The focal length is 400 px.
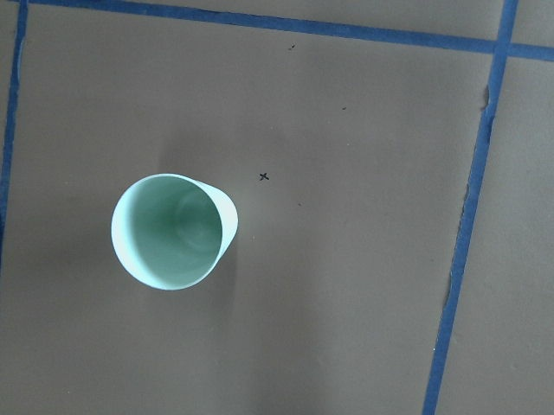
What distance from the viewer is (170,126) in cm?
33.9

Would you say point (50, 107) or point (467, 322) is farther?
point (50, 107)

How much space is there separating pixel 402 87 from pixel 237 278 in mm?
205

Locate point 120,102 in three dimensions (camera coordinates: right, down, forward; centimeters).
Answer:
(-13.5, -8.9, 34.3)

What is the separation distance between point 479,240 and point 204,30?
0.279 m

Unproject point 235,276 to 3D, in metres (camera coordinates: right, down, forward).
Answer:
(-0.037, 0.060, 0.341)

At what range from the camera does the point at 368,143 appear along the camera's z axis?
320 millimetres

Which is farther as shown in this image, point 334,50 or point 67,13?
point 67,13

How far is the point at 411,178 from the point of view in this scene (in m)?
0.318

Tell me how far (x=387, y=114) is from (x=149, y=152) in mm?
200

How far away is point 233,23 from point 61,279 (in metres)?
0.271

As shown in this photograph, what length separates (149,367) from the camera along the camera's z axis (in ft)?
1.171

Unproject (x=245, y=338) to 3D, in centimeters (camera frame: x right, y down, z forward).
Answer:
(-2.8, 11.4, 34.4)

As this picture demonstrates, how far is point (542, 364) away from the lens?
0.315 metres

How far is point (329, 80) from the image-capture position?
0.320 metres

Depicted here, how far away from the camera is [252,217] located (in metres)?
0.336

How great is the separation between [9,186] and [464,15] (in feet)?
1.344

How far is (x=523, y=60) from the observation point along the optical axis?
0.987ft

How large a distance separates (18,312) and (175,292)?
15.4 centimetres

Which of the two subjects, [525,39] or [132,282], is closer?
[525,39]

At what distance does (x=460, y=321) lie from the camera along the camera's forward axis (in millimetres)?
321
